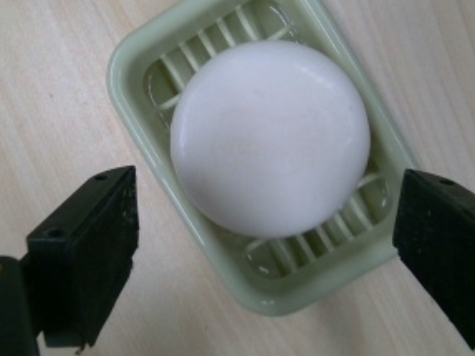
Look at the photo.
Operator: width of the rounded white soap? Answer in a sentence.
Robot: From the image, the width of the rounded white soap is estimated at 0.062m.
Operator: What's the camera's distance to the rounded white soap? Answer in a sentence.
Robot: The depth of the rounded white soap is 0.110m.
